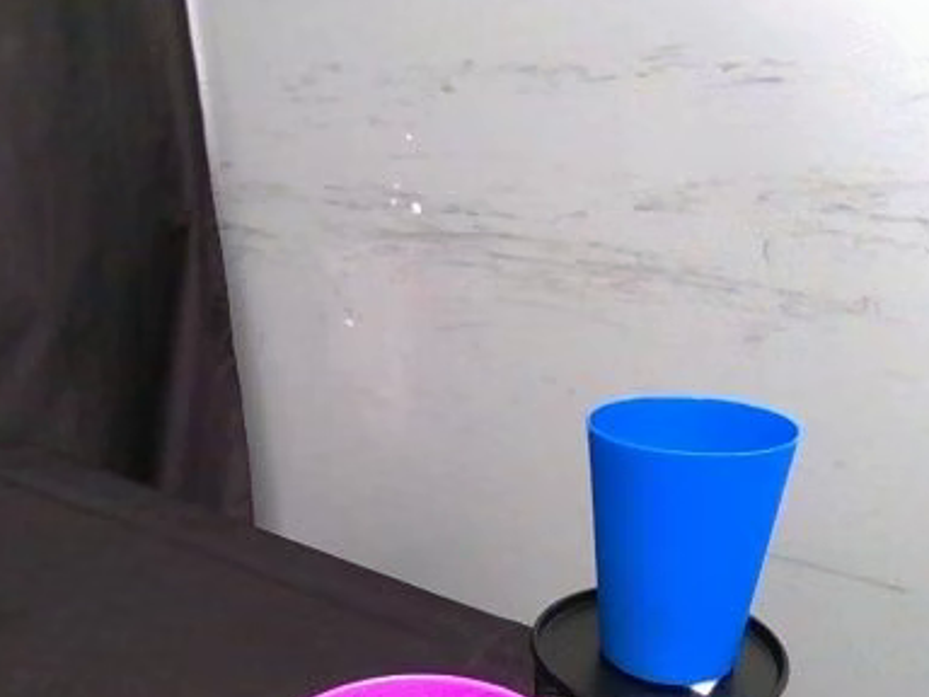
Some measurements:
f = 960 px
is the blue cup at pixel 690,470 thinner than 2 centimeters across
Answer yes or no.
No.

